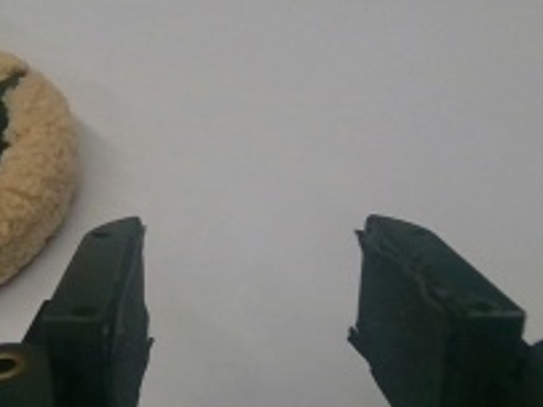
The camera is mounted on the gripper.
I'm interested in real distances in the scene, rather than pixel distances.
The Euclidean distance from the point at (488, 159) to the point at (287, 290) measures 10.9 cm.
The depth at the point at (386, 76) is 28.4 cm.
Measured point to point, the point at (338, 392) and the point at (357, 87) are 15.2 cm apart.
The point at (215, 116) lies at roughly 25.5 cm from the camera.
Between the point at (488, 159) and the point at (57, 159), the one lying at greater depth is the point at (488, 159).
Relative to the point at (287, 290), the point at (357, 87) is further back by 8.1 cm.
